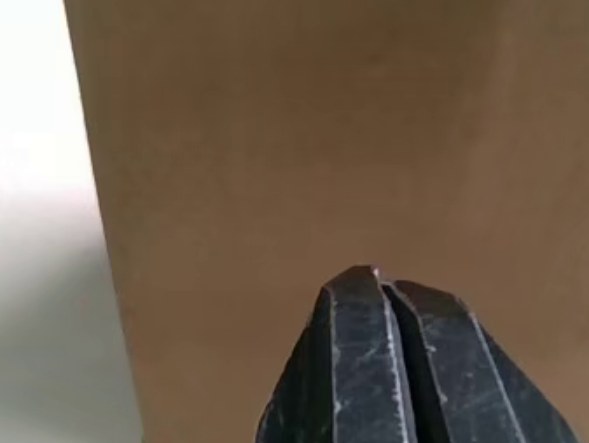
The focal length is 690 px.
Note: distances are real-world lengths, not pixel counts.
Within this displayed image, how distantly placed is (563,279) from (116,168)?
82 millimetres

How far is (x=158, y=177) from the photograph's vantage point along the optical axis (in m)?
0.120

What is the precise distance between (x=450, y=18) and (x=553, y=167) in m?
0.031

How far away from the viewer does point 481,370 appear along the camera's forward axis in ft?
0.222

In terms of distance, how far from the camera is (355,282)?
82 mm

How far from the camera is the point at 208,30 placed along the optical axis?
0.103m

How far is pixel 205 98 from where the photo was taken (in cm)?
10.9

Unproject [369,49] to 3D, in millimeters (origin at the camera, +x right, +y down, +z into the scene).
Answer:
(11, -26, 102)

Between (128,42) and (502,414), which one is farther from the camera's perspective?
(128,42)

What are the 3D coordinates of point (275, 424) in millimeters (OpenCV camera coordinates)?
(-2, 20, 68)

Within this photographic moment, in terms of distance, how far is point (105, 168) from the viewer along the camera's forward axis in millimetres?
120

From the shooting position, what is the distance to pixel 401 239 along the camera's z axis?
0.116 metres

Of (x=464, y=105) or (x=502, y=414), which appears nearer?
(x=502, y=414)

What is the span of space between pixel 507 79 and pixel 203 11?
0.152 ft

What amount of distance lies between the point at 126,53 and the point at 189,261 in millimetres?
40

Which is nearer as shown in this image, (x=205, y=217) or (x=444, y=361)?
(x=444, y=361)

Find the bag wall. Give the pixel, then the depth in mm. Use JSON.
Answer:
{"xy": [511, 112], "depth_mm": 106}

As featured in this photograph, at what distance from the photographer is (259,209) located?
0.122 metres
